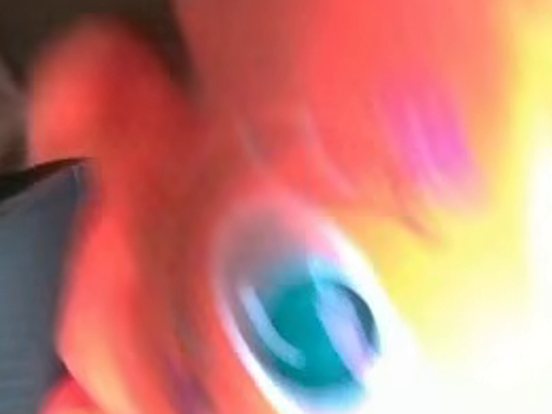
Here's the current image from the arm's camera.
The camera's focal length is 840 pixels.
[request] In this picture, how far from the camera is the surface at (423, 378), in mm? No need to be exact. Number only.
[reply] 99
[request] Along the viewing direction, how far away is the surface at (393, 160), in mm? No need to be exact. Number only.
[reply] 97
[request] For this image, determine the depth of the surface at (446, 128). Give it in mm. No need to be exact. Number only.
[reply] 95
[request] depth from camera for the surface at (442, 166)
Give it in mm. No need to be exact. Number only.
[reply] 95
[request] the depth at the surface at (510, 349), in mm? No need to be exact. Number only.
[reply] 95
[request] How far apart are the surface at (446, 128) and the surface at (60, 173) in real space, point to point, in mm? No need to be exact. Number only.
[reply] 44
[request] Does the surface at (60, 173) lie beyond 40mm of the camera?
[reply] Yes
